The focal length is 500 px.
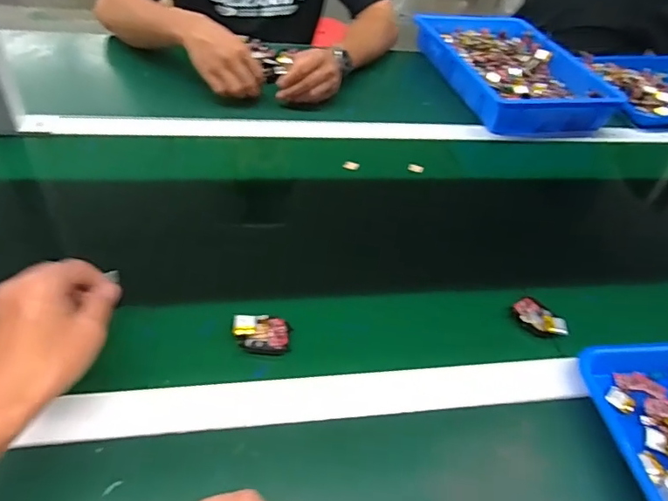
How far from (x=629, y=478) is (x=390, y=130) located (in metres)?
0.559

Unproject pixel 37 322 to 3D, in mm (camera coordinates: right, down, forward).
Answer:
(-207, 50, 346)

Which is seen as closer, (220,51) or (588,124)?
(220,51)

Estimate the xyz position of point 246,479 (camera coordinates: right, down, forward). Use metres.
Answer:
(-0.068, 0.179, 0.390)

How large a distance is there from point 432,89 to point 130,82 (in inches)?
20.95

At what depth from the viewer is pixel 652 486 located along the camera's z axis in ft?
1.295

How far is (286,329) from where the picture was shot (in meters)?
0.488

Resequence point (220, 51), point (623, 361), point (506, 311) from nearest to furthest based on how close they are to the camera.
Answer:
1. point (623, 361)
2. point (506, 311)
3. point (220, 51)

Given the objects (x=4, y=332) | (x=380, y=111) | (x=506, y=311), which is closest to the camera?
(x=4, y=332)

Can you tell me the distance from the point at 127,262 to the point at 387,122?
0.501m

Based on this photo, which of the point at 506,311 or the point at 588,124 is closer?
the point at 506,311

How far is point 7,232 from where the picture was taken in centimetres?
72.3

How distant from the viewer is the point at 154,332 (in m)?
0.444

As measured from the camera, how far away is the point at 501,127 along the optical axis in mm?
800

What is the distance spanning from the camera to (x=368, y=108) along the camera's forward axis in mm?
828

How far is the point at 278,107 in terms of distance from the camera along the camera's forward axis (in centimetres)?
78.8

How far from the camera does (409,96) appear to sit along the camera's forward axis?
883 mm

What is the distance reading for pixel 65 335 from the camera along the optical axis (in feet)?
1.170

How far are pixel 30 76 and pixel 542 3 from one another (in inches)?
46.00

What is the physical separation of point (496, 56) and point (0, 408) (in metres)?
0.928

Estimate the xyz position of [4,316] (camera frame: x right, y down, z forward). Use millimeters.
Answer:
(-230, 46, 347)

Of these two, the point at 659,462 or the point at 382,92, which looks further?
the point at 382,92

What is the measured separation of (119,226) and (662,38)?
1.270m
